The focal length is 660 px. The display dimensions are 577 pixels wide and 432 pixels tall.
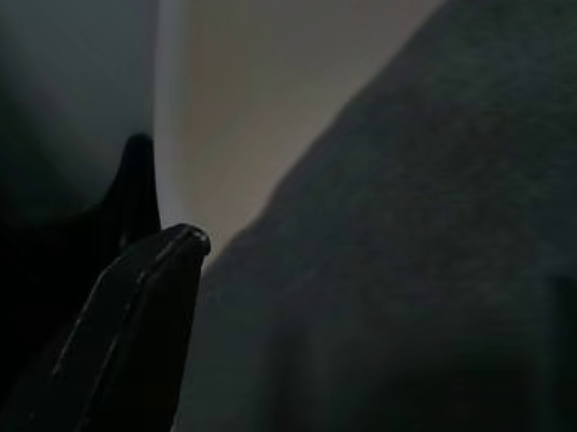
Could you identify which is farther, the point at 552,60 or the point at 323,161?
the point at 323,161

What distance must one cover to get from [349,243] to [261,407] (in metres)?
0.061

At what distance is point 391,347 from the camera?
162 millimetres

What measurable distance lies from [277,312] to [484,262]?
0.218 ft

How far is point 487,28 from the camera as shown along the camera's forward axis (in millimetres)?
147

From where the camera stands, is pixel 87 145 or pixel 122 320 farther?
pixel 87 145

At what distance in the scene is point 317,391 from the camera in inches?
7.46

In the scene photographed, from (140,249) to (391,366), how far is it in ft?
0.289

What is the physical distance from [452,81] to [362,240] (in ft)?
0.155

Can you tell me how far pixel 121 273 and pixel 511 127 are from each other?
9.1cm

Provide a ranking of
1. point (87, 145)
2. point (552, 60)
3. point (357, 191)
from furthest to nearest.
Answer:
point (87, 145) → point (357, 191) → point (552, 60)

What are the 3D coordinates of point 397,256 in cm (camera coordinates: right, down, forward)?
(2.7, 1.0, 16.1)

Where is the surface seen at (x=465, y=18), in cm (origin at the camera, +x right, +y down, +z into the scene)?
(4.3, -4.8, 15.4)

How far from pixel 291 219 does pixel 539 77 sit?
0.321 feet

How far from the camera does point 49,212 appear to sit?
87.0 cm

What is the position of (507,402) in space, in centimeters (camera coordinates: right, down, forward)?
(4.8, 4.1, 14.1)

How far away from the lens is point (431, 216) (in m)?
0.155

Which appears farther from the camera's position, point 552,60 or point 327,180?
point 327,180

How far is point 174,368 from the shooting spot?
10.0 centimetres

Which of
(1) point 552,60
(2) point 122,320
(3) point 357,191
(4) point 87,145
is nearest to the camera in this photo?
(2) point 122,320

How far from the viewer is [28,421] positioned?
0.234ft

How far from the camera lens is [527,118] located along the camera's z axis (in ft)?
0.451

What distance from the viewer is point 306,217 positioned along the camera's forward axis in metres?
0.204
